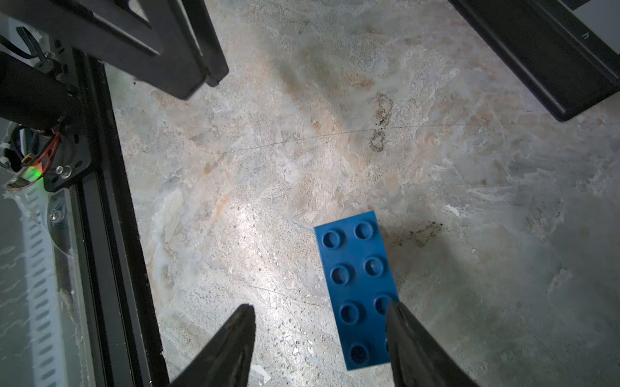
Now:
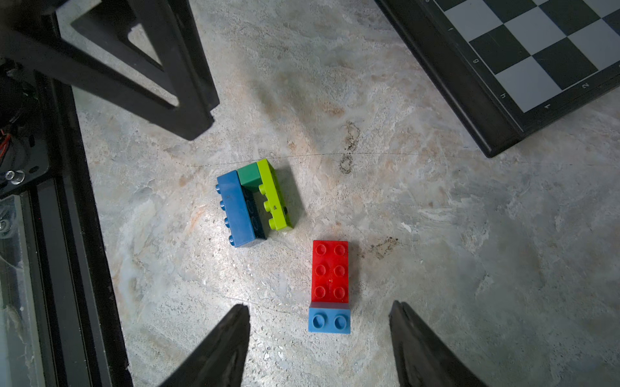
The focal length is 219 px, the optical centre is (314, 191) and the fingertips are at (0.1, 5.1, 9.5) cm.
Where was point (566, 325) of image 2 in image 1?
out of view
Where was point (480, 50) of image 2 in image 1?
out of view
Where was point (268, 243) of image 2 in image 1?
[294, 230]
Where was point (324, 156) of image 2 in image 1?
[352, 134]
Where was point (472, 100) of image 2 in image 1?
[538, 50]
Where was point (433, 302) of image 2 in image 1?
[490, 298]
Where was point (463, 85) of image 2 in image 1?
[524, 34]
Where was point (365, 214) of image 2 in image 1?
[401, 197]
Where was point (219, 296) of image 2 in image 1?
[245, 285]
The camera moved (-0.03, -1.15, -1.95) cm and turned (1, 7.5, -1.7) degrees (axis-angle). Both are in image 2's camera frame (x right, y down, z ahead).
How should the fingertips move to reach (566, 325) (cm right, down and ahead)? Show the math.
In image 1: out of view, so can't triangulate
Depth by eye ≈ 18.4 cm
Right of the camera ≈ 21.3 cm
Down from the camera ≈ 10.6 cm
Offset = (right, down, depth) − fingertips = (21.3, 10.6, 18.4) − (0.1, 5.1, 9.5) = (21.2, 5.5, 8.9) cm
If I closed now, would that point be between the fingertips? no
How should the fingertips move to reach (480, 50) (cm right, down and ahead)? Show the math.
In image 1: out of view, so can't triangulate
Depth by eye ≈ 20.7 cm
Right of the camera ≈ 15.7 cm
Down from the camera ≈ -12.5 cm
Offset = (right, down, depth) − fingertips = (15.7, -12.5, 20.7) − (0.1, 5.1, 9.5) = (15.6, -17.6, 11.2) cm
If I closed now, would that point be between the fingertips? no
